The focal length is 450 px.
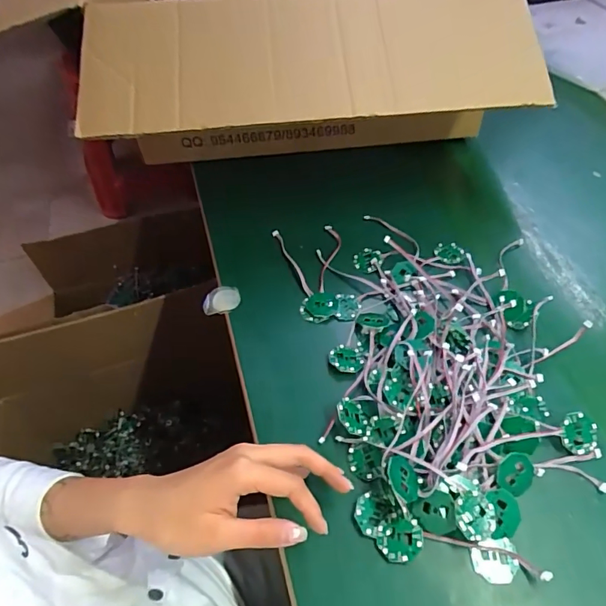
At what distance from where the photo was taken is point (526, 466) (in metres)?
0.372

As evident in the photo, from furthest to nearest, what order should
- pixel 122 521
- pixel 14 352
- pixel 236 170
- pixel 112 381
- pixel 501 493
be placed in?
pixel 112 381, pixel 14 352, pixel 236 170, pixel 501 493, pixel 122 521

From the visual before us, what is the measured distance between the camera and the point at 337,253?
549 mm

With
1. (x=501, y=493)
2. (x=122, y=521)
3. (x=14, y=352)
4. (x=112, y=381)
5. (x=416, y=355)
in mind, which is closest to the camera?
(x=122, y=521)

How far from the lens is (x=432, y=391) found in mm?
410

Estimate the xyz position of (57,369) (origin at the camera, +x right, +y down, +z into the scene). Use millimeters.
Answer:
(-487, 132, 920)

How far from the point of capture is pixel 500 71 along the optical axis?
0.465 metres

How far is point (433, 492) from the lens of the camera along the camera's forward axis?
13.74 inches

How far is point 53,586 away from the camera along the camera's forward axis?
0.963 feet

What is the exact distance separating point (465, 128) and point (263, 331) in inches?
16.41

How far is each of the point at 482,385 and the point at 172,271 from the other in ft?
3.183

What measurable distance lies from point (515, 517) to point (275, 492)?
0.194 m

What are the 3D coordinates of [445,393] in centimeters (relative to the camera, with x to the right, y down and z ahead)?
(13.2, 8.3, 41.5)

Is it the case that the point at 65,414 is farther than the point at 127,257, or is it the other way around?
the point at 127,257

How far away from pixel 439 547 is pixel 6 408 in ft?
2.891

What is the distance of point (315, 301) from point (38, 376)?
2.254ft

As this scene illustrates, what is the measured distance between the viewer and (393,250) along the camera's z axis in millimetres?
532

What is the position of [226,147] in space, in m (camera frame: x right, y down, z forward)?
(-0.112, -0.228, 0.674)

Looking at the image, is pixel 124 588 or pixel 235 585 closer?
pixel 124 588

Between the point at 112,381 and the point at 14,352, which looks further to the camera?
the point at 112,381

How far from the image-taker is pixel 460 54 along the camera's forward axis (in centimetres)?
47.7

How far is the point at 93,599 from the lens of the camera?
12.42 inches

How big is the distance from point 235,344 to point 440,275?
244mm
